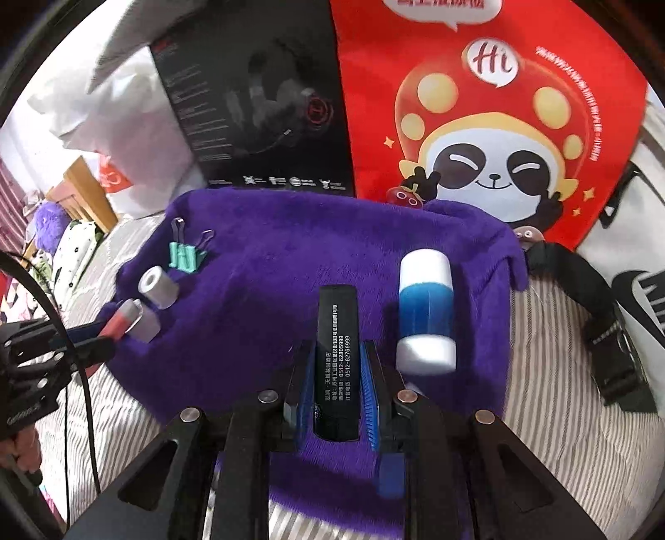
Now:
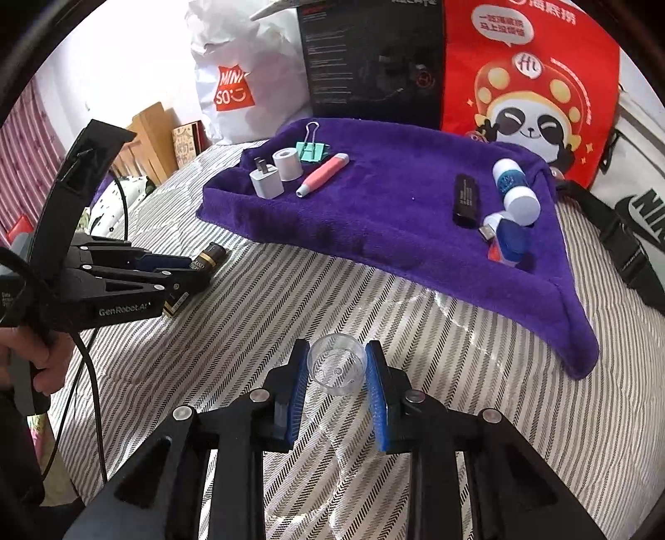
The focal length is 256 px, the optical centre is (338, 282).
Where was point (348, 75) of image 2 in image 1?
[222, 122]
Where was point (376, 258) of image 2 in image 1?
hidden
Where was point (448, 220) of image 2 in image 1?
hidden
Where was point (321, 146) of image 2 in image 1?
[192, 249]
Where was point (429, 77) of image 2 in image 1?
[324, 105]
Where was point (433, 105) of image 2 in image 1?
[337, 147]
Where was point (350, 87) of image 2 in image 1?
[228, 137]
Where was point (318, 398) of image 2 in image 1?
out of view
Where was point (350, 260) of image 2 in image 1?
hidden
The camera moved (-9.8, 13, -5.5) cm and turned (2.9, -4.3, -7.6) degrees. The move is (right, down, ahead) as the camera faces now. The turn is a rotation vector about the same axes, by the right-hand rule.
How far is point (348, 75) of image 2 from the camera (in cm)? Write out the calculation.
Match in image 1: (222, 122)
Lens distortion: too large to triangulate
Depth ≈ 27.9 cm
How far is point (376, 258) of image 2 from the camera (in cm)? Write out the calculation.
Match in image 1: hidden, so can't triangulate
Depth ≈ 17.6 cm
